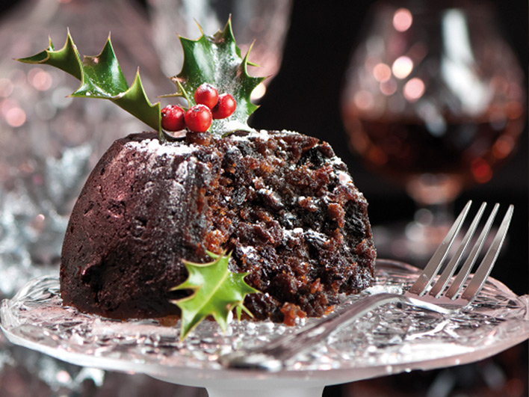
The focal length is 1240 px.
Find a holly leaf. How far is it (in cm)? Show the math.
Pixel: (101, 78)
Edge pixels: (47, 48), (161, 116)
Size in pixels = √((161 − 47)² + (116 − 48)²) = 133 px
Actual size ≈ 4.9 cm
Distance = focal length × actual size / size in pixels = 1240 × 4.9 / 133 = 45.7 cm
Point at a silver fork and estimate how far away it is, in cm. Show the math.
Pixel: (411, 297)
Edge pixels: (223, 365), (503, 241)
Size in pixels = √((503 − 223)² + (365 − 241)²) = 306 px
Actual size ≈ 11.2 cm
Distance = focal length × actual size / size in pixels = 1240 × 11.2 / 306 = 45.4 cm
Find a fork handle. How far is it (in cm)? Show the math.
Pixel: (311, 335)
Edge pixels: (221, 364), (436, 306)
Size in pixels = √((436 − 221)² + (364 − 306)²) = 223 px
Actual size ≈ 7.3 cm
Distance = focal length × actual size / size in pixels = 1240 × 7.3 / 223 = 40.6 cm
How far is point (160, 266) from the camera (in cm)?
43.4
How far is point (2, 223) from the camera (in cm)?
66.5
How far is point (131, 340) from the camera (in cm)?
41.5
